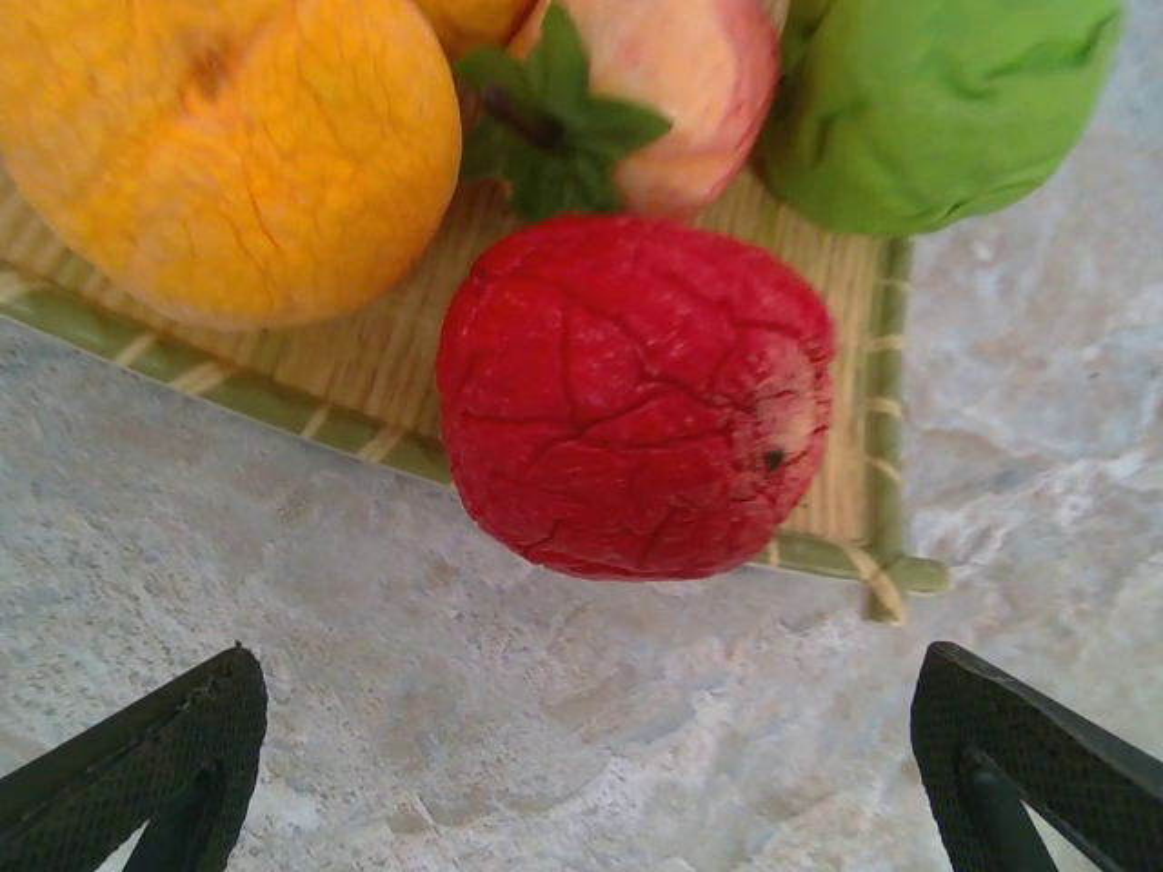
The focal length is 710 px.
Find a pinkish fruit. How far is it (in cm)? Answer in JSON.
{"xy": [682, 80], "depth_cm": 11.7}
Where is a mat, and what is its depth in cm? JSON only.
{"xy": [364, 373], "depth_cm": 14.7}
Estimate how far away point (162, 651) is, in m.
0.14
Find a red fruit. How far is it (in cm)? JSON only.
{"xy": [636, 391], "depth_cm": 9.7}
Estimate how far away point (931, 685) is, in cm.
9.1
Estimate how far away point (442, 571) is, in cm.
15.5
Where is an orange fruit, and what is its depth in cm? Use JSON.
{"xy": [228, 148], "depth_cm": 9.1}
